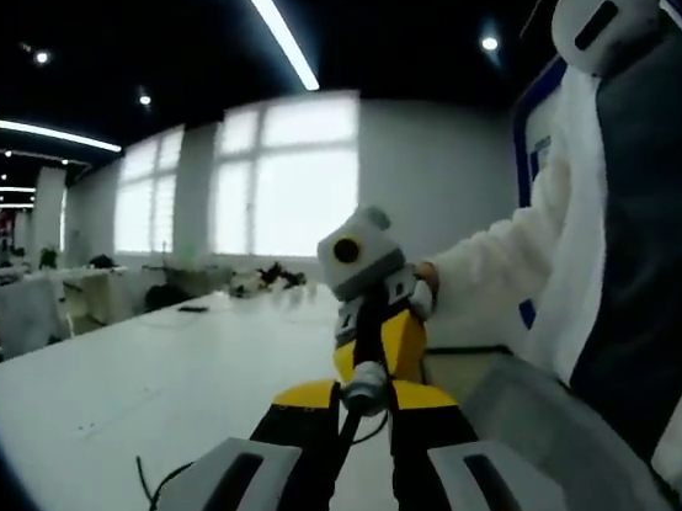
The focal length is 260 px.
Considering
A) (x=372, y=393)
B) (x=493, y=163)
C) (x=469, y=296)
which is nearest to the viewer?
(x=372, y=393)

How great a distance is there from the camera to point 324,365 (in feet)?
2.29

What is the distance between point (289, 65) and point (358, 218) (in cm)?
284.2

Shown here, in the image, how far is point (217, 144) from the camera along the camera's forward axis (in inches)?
105.56

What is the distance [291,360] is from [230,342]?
258 mm

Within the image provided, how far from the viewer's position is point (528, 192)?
185.3 cm

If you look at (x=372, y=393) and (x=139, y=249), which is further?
(x=139, y=249)

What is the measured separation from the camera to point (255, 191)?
8.549ft

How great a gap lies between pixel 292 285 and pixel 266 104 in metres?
2.13

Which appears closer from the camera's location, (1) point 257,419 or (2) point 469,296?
(2) point 469,296

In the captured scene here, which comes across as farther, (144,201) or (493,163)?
(144,201)

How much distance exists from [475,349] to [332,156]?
250.4 centimetres

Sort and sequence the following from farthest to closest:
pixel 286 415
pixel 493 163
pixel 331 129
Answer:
pixel 331 129 > pixel 493 163 > pixel 286 415

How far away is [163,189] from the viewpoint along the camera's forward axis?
2861 mm

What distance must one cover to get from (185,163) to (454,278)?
11.515ft

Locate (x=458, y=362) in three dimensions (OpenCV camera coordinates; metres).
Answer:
(1.109, 1.023, 2.156)

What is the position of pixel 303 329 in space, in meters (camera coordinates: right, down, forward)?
(-0.152, 0.291, 0.998)

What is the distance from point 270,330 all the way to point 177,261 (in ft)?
7.91

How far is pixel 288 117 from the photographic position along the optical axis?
2500mm

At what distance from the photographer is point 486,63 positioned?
5.714 ft

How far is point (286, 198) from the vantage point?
2.55 meters

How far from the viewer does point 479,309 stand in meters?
0.30

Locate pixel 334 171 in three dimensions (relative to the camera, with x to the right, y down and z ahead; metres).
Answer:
(-0.073, -0.810, 2.437)
